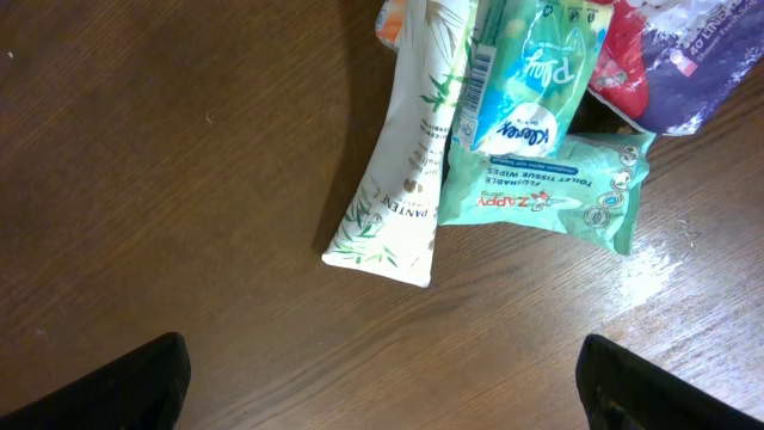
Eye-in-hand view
Which side of the packet at pixel 383,243 needs a block so the green wipes pack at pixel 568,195 can't slide sideways into it, right or left, from the camera's view?
Right.
If the packet at pixel 383,243 slid into the green wipes pack, which way would the green wipes pack get knocked from the camera's view, left or right?
Right.
